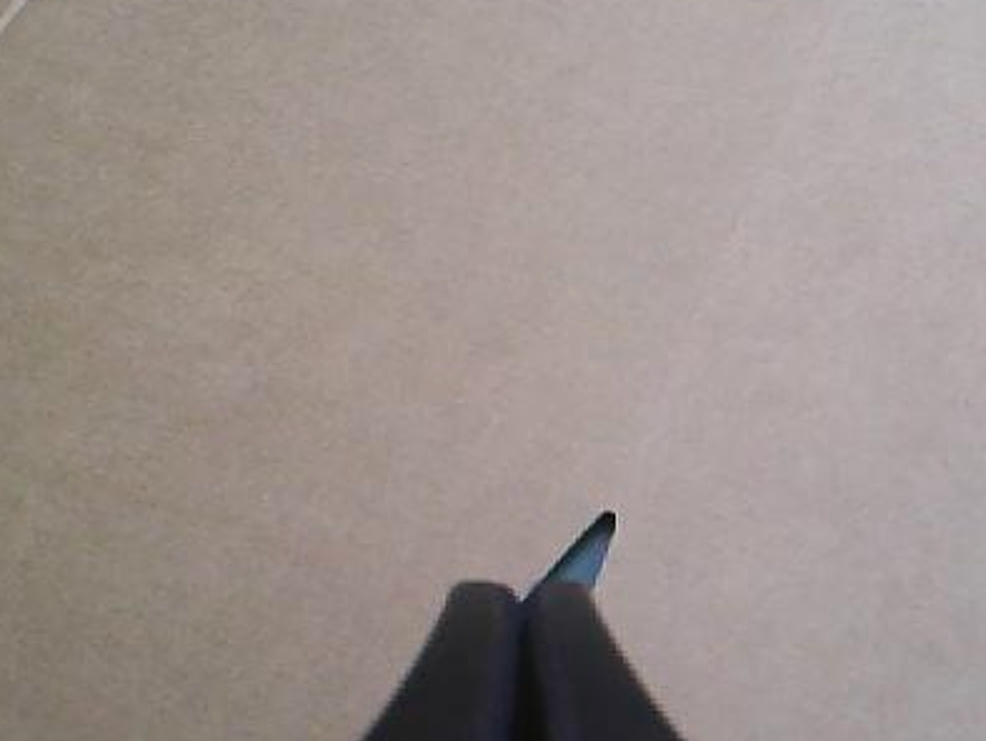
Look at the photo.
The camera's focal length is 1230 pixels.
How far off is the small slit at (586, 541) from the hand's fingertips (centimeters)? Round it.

11 centimeters

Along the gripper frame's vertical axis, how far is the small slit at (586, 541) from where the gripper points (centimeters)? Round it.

Down by 4 centimeters

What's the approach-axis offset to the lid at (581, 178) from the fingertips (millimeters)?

163 millimeters

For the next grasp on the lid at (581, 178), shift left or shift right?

Right

